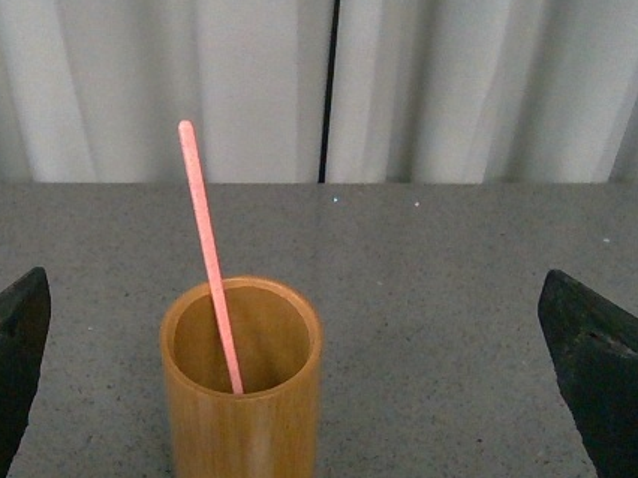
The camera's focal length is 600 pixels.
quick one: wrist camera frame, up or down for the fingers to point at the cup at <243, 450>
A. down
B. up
A
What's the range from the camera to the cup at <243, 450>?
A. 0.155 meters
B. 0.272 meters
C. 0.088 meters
B
